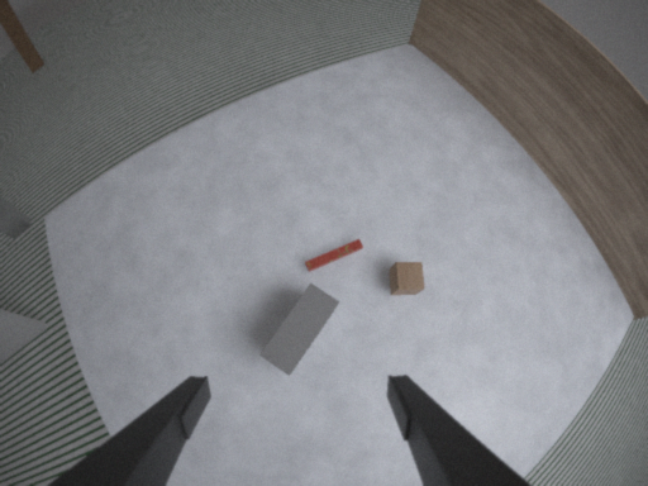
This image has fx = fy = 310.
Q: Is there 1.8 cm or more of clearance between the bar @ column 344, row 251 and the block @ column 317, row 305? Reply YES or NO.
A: YES
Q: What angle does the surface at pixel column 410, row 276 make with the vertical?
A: about 90 deg
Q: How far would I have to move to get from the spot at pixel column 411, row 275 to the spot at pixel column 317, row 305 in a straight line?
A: about 17.1 cm
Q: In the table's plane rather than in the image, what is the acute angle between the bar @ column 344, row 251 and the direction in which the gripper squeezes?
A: about 24 deg
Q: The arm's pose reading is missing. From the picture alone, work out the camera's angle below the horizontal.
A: about 69 deg
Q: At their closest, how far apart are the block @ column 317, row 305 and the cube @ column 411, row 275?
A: about 10.2 cm
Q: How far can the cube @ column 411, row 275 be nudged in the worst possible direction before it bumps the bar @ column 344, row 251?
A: about 6.1 cm
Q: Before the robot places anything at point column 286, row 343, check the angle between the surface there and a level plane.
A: about 0 deg
